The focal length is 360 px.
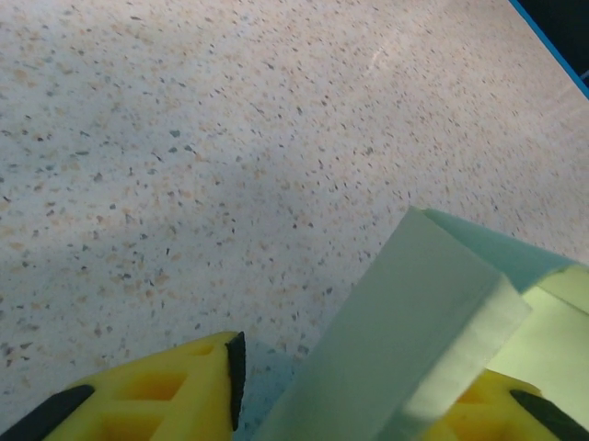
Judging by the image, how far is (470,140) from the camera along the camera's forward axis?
264 mm

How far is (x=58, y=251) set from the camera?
0.385 ft

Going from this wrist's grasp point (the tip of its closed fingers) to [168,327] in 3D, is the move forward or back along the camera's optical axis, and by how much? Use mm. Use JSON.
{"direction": "forward", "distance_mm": 29}

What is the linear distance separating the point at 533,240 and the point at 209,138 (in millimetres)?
224

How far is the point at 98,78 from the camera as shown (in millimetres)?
152

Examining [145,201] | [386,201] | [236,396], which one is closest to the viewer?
[236,396]

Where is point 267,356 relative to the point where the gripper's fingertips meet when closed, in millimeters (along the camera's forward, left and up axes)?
(39, 11, -16)

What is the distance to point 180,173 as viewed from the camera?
149 mm

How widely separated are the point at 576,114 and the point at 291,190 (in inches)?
15.42

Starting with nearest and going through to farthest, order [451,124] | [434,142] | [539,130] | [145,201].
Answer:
[145,201]
[434,142]
[451,124]
[539,130]

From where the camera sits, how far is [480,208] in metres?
0.232

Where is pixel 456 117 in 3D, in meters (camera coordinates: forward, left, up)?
(0.270, -0.123, 0.078)

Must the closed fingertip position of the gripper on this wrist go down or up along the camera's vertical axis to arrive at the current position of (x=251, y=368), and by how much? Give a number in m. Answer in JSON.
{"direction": "down", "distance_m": 0.019}

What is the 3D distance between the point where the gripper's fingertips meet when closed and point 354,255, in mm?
84

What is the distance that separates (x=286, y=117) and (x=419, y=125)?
104 mm

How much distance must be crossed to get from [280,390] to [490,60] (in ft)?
1.210

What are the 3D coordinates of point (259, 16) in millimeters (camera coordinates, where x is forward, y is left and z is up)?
(219, 22, 126)

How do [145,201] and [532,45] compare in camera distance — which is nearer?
[145,201]

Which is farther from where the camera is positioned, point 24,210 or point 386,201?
point 386,201

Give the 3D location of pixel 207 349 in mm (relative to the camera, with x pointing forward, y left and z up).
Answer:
(80, 19, -29)

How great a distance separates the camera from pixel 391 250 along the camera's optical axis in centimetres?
7.7

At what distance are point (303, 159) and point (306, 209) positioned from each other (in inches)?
1.15

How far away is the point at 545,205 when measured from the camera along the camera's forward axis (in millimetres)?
271

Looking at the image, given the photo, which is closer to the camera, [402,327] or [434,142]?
[402,327]

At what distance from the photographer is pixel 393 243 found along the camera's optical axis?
77 millimetres

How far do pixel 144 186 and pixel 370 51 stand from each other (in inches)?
7.72

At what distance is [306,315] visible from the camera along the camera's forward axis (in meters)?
0.146
